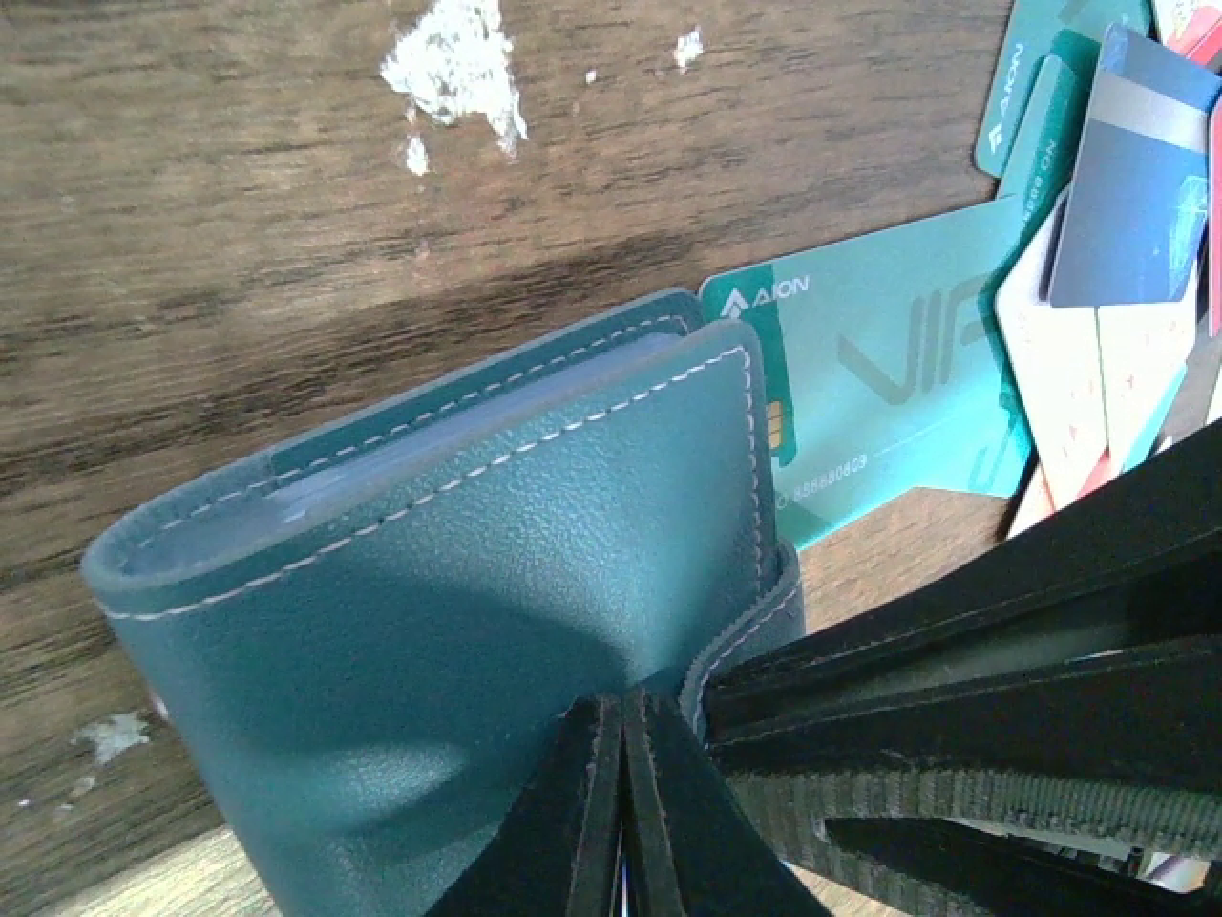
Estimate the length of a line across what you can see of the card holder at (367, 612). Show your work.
Physical size ≈ 7.4 cm
Opposite edges: (191, 754), (768, 465)
Size in the image = sqrt((768 - 191)^2 + (754 - 465)^2) = 645 px
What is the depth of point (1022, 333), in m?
0.160
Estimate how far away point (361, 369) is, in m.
0.080
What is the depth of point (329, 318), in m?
0.076
